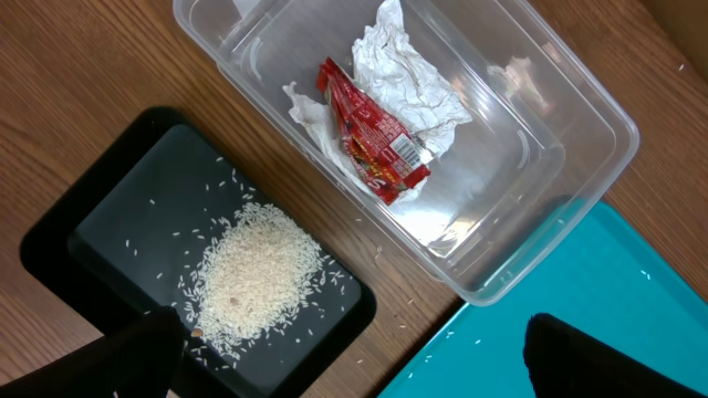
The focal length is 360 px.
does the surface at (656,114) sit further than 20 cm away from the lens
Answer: Yes
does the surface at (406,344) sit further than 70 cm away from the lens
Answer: No
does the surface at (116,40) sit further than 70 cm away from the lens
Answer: No
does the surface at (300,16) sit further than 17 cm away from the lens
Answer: Yes
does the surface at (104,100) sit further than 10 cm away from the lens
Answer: Yes
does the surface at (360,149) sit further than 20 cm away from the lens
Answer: Yes
